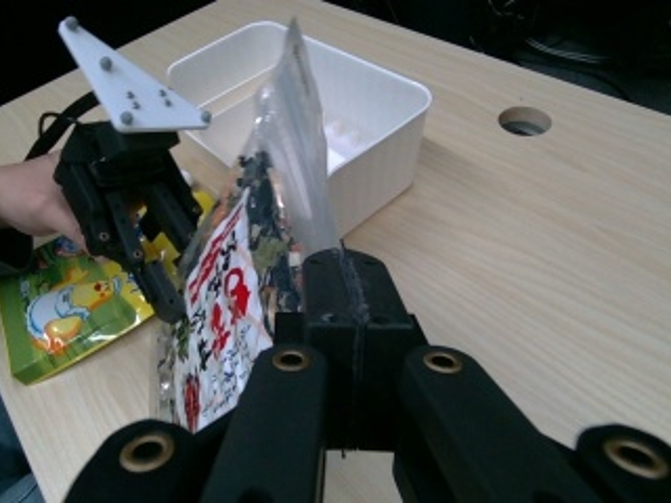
In this image, the depth of the spot at 370,219 is roughly 40.7 centimetres.
In this image, the depth of the spot at 401,105 is roughly 39.1 centimetres.
In this image, the depth of the spot at 393,135 is roughly 33.6 centimetres.
In this image, the depth of the spot at 579,307 is roughly 33.9 centimetres.
In this image, the depth of the spot at 53,290 is roughly 35.3 centimetres.
In this image, the depth of the spot at 378,357 is roughly 7.8 centimetres.
